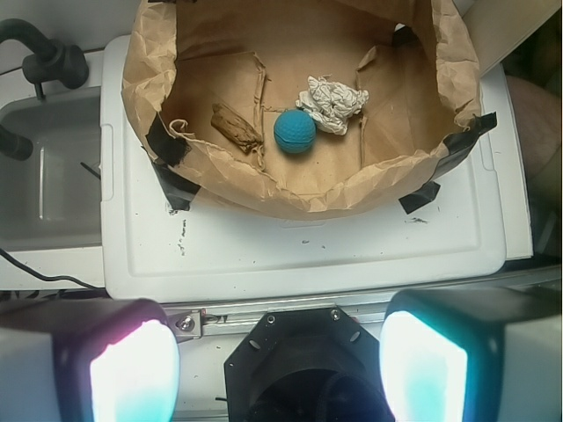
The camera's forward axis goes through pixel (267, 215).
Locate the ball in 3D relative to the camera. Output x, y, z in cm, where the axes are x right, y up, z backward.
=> [2.5, 7.6, -26.6]
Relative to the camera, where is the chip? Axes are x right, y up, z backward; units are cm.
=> [-3.0, 8.8, -27.9]
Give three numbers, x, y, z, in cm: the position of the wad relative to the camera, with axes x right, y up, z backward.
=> [6.1, 10.7, -27.1]
